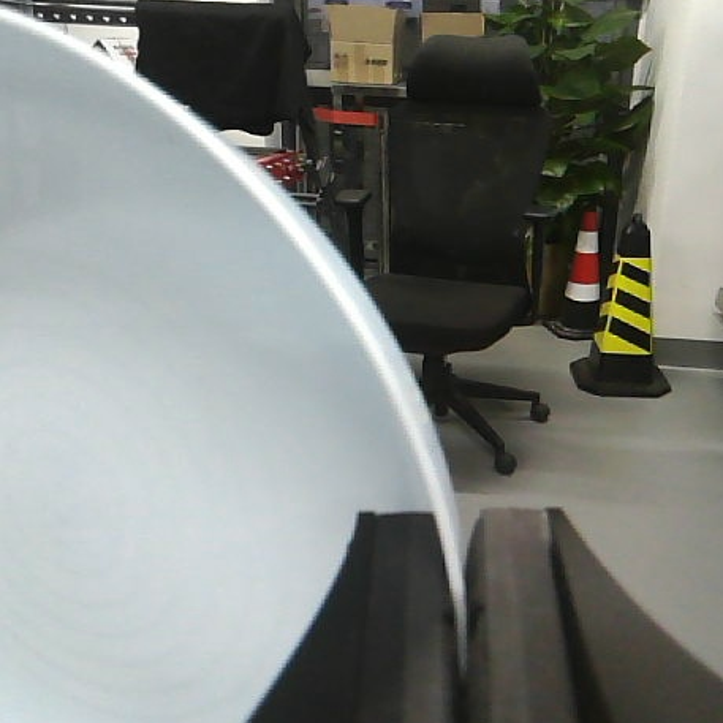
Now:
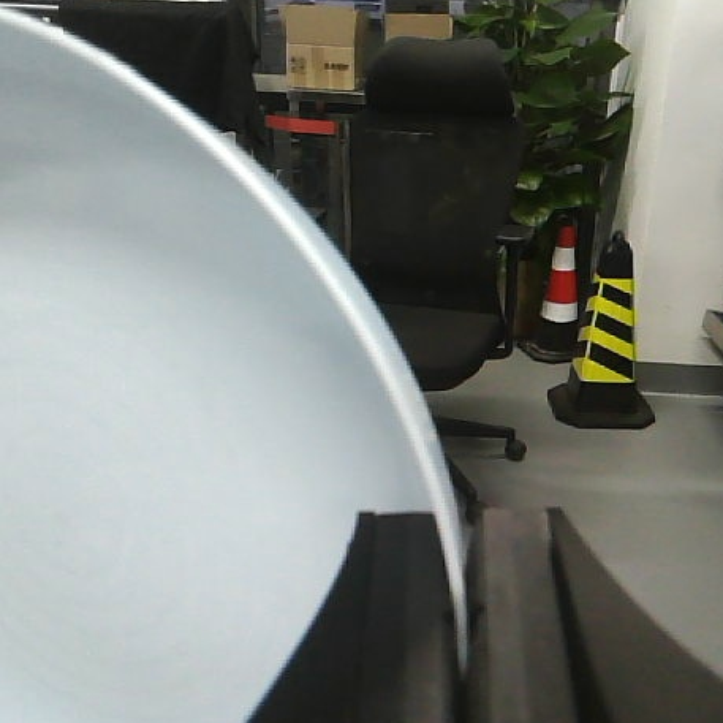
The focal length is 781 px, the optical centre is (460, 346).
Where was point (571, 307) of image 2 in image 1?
[594, 287]
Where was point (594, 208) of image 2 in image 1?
[616, 194]
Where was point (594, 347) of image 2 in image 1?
[613, 321]
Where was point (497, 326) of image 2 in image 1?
[524, 297]
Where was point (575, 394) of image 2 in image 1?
[595, 366]
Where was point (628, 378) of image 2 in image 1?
[646, 351]
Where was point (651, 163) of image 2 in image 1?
[668, 151]
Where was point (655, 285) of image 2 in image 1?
[672, 264]
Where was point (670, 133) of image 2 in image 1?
[686, 123]
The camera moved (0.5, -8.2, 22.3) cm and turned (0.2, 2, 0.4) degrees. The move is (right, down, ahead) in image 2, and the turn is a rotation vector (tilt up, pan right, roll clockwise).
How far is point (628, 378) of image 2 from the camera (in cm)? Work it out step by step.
In image 1: (646, 351)
Lens distortion: small
Corrected for the turn = (646, 351) rotated by (-0.2, -2, -0.4) degrees = (617, 352)
Shift in y = 352 - 378 = -26 px
Pixels from centre = 352 - 346 = 6 px
Depth = (focal length * move down - pixels from centre * move ahead) / shift = (781 * (-8.2) - 6 * 22.3) / (-26) = (-6404.2 - 133.8) / (-26) = -6538 / (-26) = 251.5 cm
